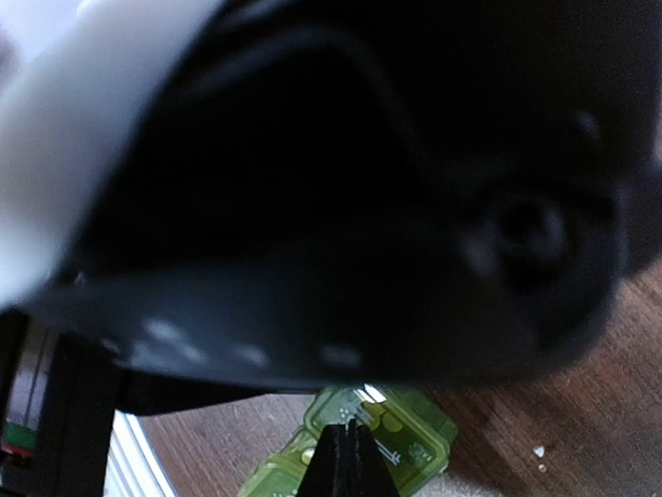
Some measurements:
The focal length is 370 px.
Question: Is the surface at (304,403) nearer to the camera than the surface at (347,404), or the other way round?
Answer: surface at (347,404)

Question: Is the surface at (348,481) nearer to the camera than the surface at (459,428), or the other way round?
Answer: surface at (348,481)

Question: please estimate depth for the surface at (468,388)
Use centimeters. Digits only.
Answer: 10.5

